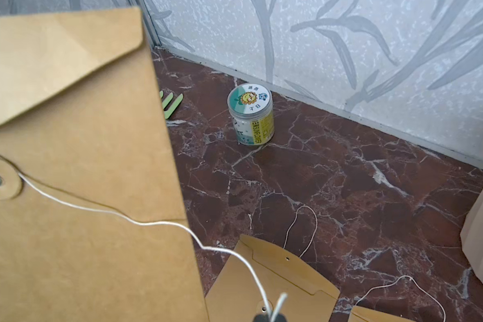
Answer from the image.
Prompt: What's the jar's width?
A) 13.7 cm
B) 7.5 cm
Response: B

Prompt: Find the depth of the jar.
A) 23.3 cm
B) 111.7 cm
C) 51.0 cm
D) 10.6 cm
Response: C

